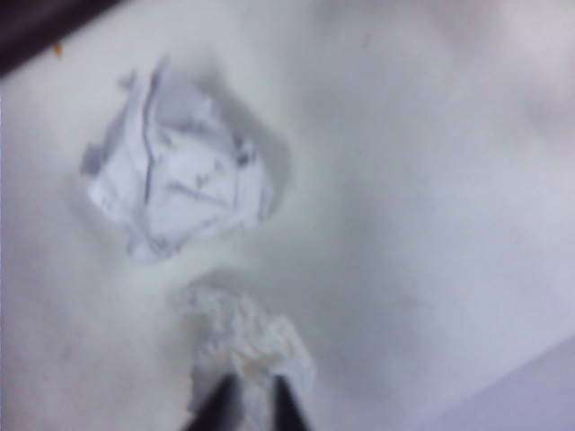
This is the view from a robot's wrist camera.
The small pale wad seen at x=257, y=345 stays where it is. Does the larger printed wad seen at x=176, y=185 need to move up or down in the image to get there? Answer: down
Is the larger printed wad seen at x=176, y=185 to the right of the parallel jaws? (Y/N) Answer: N
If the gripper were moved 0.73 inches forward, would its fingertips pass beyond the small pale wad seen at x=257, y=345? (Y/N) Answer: N
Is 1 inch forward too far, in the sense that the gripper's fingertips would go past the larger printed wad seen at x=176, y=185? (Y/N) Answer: N
